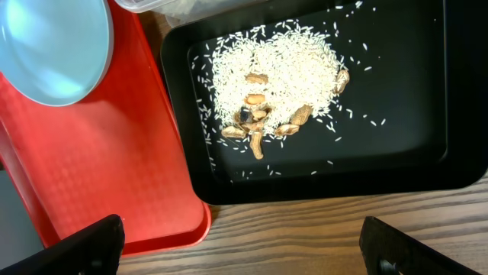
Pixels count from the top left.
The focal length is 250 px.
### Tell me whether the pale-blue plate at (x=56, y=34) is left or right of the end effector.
Left.

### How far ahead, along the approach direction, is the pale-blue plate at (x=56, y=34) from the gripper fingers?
Around 26.0 cm.

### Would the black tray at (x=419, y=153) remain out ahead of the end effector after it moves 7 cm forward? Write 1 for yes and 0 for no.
1

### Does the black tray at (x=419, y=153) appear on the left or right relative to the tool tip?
Right.

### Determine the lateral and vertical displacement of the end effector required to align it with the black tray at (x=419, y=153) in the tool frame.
Right by 17.7 cm / down by 4.5 cm.

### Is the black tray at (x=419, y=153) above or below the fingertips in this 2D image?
Above.

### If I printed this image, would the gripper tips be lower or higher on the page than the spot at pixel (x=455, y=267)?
Higher.

